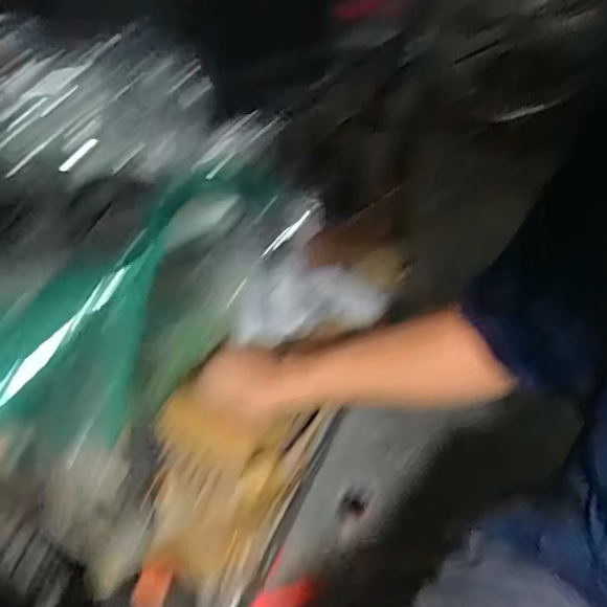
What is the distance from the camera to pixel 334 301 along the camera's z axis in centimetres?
84.3

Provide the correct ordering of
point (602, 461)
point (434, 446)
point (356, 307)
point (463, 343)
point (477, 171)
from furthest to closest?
point (477, 171), point (434, 446), point (356, 307), point (463, 343), point (602, 461)

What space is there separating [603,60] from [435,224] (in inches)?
29.43

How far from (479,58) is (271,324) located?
4.570ft

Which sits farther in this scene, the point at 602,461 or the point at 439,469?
the point at 439,469

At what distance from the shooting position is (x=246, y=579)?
76.0cm

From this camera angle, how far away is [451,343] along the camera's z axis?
0.520m

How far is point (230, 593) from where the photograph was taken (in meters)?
0.748

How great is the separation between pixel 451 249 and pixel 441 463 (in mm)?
1008

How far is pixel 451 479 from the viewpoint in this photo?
94.4 cm

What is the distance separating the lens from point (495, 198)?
1.938 meters

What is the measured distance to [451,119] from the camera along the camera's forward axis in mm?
1842

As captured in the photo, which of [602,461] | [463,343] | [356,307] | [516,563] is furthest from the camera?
[356,307]

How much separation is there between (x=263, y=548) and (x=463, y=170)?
1459 mm

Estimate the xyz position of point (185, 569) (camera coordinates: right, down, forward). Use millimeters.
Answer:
(-142, 320, 704)

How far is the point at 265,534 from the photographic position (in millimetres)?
775

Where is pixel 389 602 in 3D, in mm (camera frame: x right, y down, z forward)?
(123, 427, 838)

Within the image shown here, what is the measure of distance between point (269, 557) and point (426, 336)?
440 millimetres

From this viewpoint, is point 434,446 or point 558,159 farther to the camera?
point 558,159

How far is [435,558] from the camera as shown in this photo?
876mm

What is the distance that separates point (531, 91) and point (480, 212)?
0.408 metres

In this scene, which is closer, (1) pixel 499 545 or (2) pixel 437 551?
(1) pixel 499 545

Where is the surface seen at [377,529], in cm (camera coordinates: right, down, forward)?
(11.5, 35.0, 90.9)
